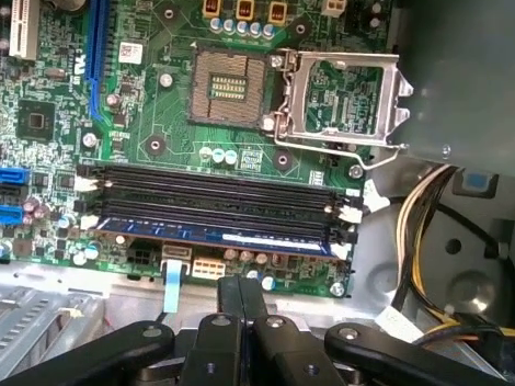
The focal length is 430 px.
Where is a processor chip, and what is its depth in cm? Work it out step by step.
Pixel: (229, 79)
Edge pixels: (223, 125), (232, 51)
Span in pixels = √((232 − 223)² + (125 − 51)²) = 75 px
Physical span ≈ 4.2 cm
Depth = focal length × physical span / span in pixels = 430 × 4.2 / 75 = 24.1 cm
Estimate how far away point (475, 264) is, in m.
0.267
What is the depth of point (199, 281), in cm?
26.0
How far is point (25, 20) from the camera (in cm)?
23.3
